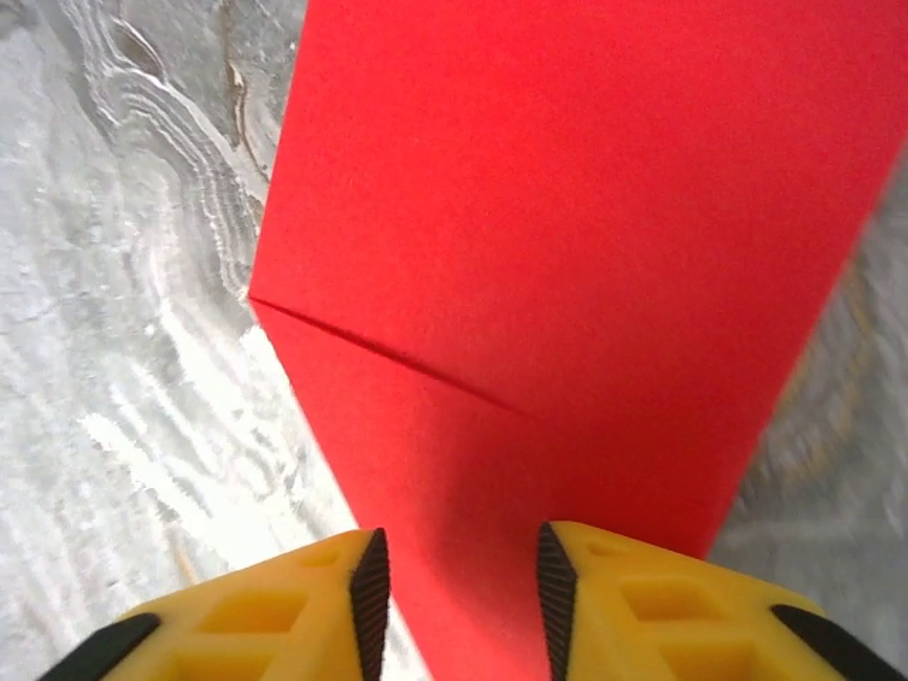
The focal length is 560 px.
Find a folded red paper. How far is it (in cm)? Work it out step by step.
Pixel: (568, 256)
Endpoints: (270, 340), (806, 340)
Size in the image = 806 − 270 = 536 px
Actual size ≈ 9.5 cm
Depth = focal length × actual size ÷ size in the image = 560 × 9.5 ÷ 536 = 9.9 cm
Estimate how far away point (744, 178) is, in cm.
8.1
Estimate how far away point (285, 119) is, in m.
0.103
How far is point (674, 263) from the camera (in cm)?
8.6
